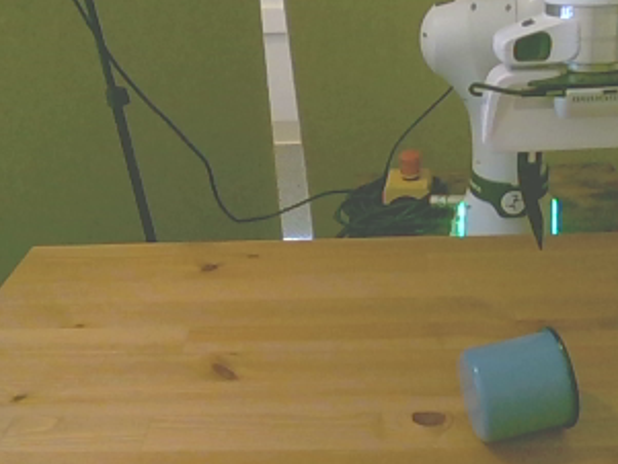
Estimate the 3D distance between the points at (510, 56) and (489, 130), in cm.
6.8
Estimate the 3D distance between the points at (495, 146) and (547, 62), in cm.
8.7
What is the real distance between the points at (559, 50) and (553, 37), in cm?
1.1
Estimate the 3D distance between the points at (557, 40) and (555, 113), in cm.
6.8
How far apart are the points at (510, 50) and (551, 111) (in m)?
0.070
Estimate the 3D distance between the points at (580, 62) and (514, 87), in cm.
5.9
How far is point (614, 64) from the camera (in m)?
0.666
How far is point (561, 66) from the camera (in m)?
0.675
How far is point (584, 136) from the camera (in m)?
0.718
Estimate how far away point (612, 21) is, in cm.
64.9
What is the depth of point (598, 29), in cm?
65.3
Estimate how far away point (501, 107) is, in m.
0.708
